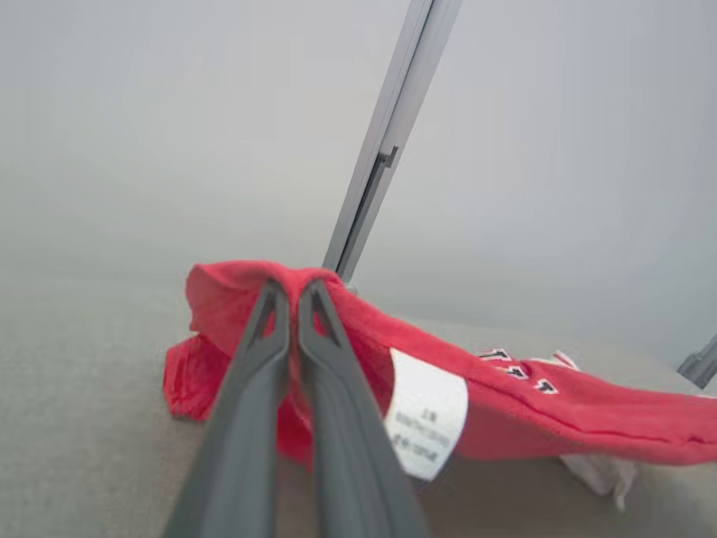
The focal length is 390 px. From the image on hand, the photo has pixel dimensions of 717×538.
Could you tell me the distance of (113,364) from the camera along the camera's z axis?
0.814 ft

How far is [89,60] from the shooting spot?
45.8 centimetres

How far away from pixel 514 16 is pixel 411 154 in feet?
0.779

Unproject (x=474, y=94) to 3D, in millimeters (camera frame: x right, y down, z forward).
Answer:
(178, -272, 625)

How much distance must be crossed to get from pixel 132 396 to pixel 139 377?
0.063 ft

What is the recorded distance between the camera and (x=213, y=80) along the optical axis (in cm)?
51.2

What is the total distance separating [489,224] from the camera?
0.761m

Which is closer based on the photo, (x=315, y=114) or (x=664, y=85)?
(x=315, y=114)

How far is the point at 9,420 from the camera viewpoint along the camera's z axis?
188 mm

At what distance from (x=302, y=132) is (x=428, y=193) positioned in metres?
0.246

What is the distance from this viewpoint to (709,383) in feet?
3.700

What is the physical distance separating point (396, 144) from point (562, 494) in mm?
506

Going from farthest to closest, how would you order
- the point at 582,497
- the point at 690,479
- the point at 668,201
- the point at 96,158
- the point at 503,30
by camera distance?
the point at 668,201 → the point at 503,30 → the point at 96,158 → the point at 690,479 → the point at 582,497

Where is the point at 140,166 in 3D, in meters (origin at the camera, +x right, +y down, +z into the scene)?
(-0.324, -0.154, 0.539)

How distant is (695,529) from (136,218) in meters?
0.709

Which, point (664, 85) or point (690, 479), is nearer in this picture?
point (690, 479)

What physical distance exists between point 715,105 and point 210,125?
0.881m

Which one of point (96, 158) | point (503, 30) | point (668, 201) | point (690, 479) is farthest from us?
point (668, 201)

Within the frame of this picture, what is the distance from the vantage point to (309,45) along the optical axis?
0.525 metres

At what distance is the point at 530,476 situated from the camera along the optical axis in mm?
291

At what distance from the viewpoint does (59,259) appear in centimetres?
57.2

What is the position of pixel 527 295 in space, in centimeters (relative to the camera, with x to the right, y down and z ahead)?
(35.3, 5.4, 87.8)

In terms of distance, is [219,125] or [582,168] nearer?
[219,125]
